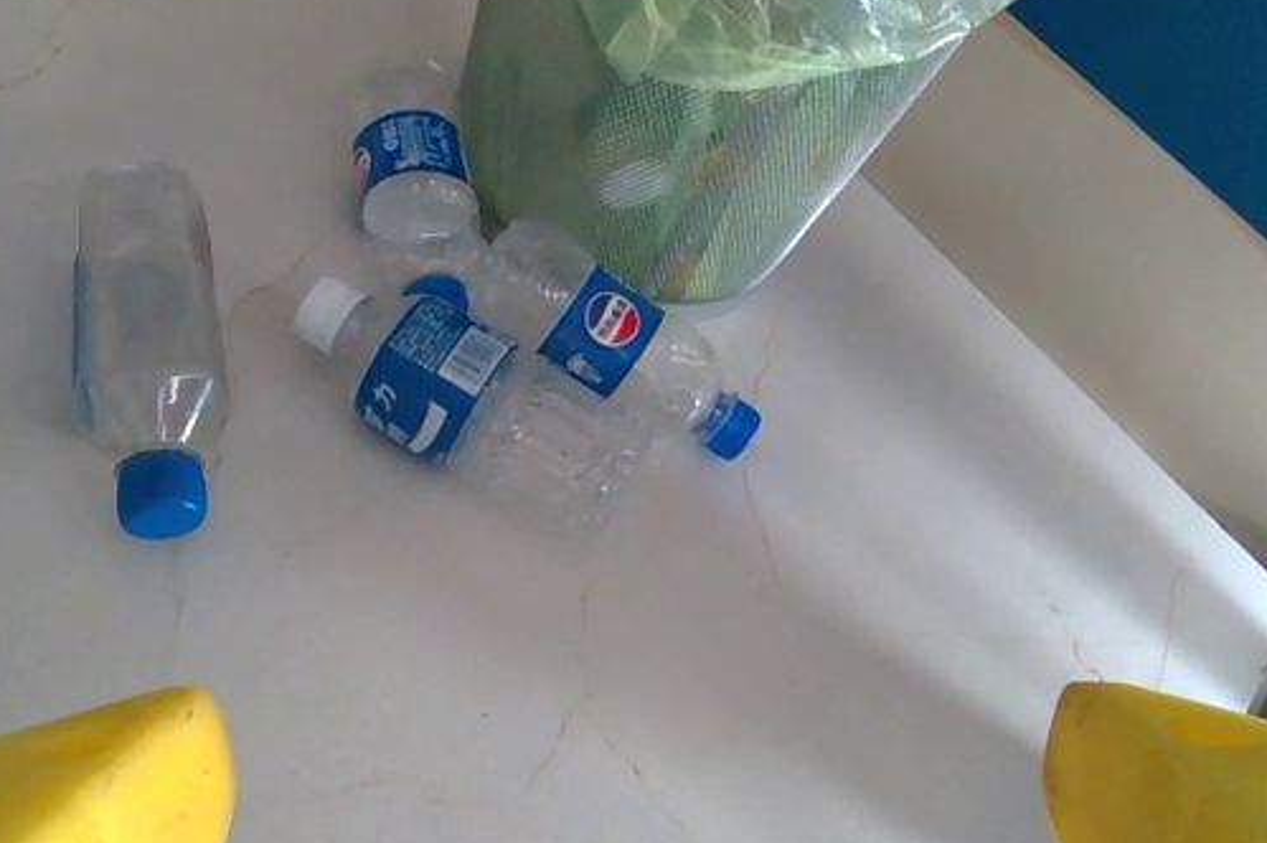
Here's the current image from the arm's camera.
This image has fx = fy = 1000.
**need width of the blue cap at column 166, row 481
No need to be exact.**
3 cm

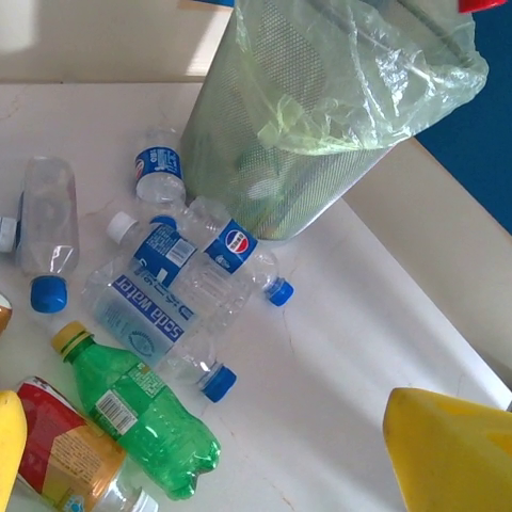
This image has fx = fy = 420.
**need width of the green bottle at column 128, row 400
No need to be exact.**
6 cm

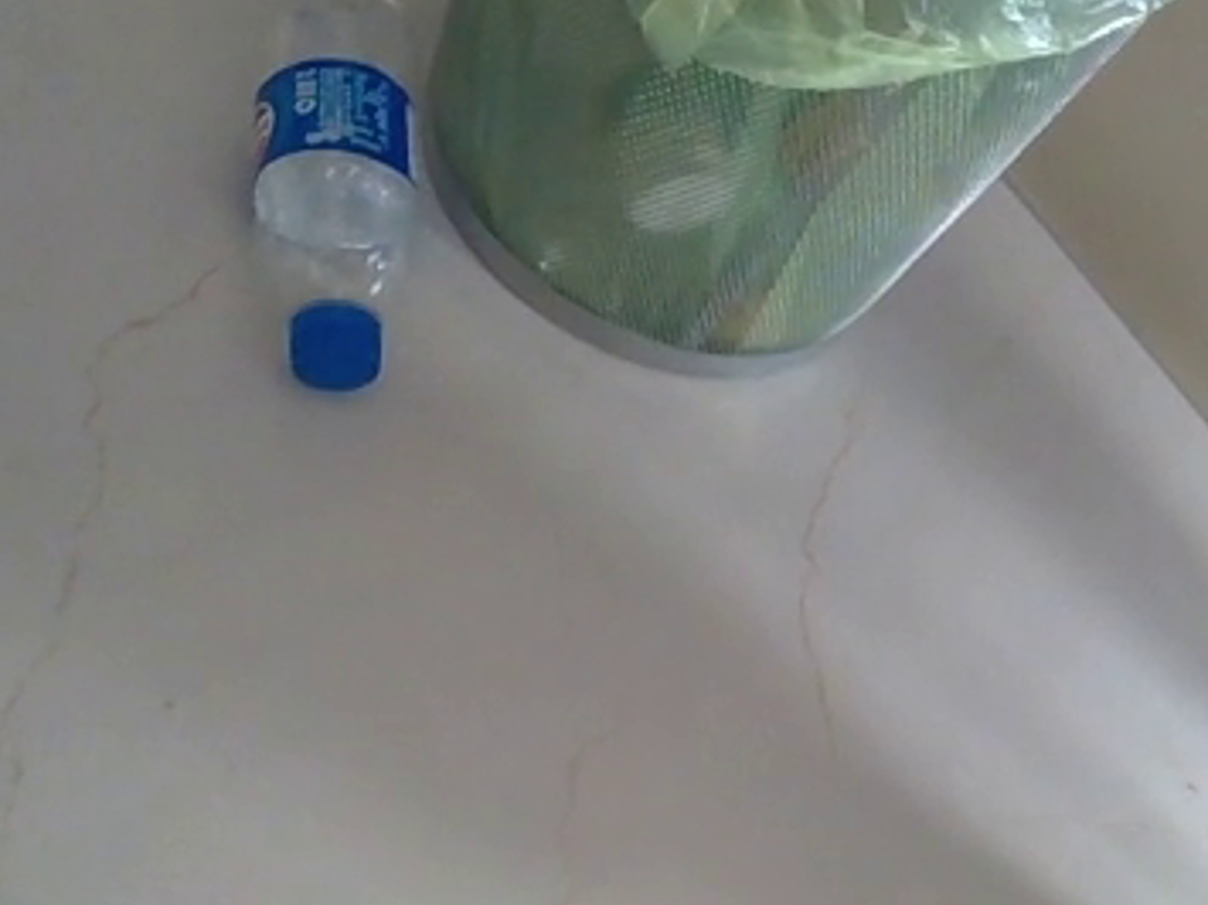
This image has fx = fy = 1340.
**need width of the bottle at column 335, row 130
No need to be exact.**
6 cm

